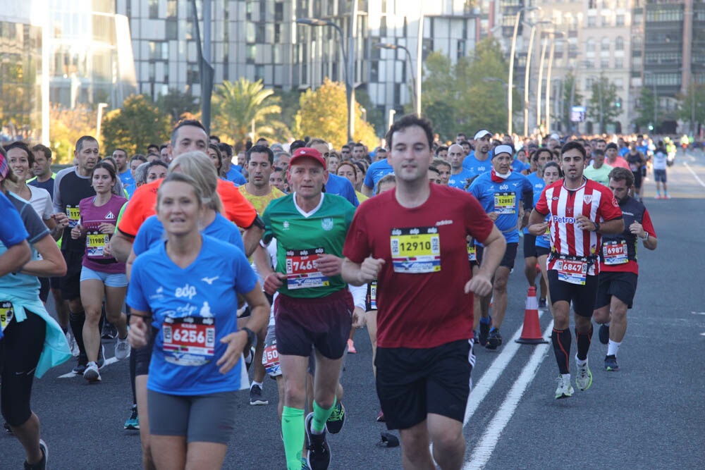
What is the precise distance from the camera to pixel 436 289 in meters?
5.20

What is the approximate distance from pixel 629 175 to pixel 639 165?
898 inches

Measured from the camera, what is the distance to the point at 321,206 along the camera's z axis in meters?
6.52

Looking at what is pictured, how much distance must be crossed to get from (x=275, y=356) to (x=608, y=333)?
5.03 m

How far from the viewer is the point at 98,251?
932cm

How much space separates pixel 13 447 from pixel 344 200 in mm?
2764

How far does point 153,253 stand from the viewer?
4.70m

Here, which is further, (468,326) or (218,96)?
(218,96)

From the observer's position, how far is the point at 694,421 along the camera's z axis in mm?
7988

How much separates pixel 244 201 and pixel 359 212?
122 centimetres

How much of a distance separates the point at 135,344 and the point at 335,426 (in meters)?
2.69

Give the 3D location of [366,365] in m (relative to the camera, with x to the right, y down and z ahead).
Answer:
(0.13, 1.21, 10.20)

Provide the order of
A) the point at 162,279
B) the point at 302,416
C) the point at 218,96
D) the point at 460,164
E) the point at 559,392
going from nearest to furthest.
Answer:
the point at 162,279 < the point at 302,416 < the point at 559,392 < the point at 460,164 < the point at 218,96

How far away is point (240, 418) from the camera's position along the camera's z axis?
318 inches

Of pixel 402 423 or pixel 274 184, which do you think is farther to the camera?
pixel 274 184

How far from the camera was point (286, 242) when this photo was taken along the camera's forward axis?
656 cm

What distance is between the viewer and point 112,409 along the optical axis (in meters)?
8.36

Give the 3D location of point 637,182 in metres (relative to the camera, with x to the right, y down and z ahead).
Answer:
(8.46, -1.57, 32.53)

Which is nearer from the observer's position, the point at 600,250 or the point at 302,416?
the point at 302,416

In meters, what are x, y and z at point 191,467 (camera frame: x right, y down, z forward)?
(-0.66, 0.96, 4.53)

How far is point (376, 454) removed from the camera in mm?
7051

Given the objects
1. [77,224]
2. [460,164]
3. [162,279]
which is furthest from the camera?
[460,164]

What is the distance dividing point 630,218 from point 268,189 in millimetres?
3545
